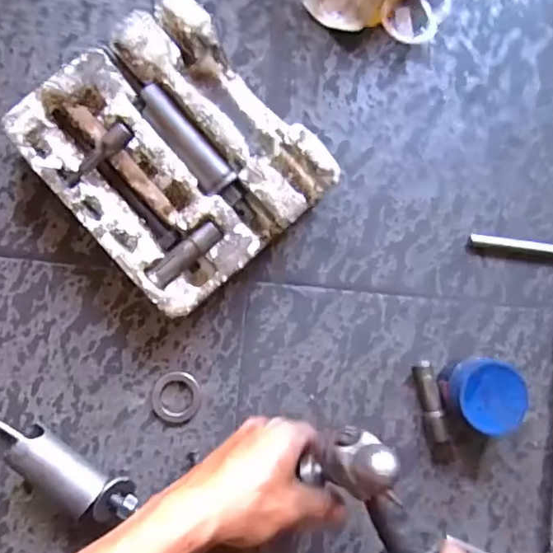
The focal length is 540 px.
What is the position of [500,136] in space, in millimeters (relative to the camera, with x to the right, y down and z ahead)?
(216, -136, 529)

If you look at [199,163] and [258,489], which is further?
[199,163]

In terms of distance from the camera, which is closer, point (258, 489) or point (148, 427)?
point (258, 489)

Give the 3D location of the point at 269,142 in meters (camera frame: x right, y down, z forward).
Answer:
(-0.006, -0.122, 0.485)

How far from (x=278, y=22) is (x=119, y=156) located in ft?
0.666

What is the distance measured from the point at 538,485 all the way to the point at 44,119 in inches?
21.20

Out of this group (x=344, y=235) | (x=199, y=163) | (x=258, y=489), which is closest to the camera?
(x=258, y=489)

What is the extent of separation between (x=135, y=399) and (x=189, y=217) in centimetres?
16.7

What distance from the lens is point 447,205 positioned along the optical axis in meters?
0.517

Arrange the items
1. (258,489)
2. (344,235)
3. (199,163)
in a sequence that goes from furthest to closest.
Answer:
(344,235) > (199,163) > (258,489)

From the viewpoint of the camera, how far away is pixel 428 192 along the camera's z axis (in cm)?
51.6

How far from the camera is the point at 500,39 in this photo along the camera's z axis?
536 millimetres

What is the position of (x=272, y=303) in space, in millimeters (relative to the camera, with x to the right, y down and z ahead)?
(-4, 24, 490)

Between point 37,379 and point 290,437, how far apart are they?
225 mm

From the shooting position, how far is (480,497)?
0.506 meters

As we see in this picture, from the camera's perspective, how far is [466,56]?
529 millimetres

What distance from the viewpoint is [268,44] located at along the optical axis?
506mm

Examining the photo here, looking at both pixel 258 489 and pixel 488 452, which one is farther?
pixel 488 452

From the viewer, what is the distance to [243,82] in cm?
48.4

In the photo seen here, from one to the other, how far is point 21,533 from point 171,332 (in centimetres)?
20.5

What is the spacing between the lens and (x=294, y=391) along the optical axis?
1.600ft

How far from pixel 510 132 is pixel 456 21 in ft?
0.397

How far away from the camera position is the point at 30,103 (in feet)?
1.381
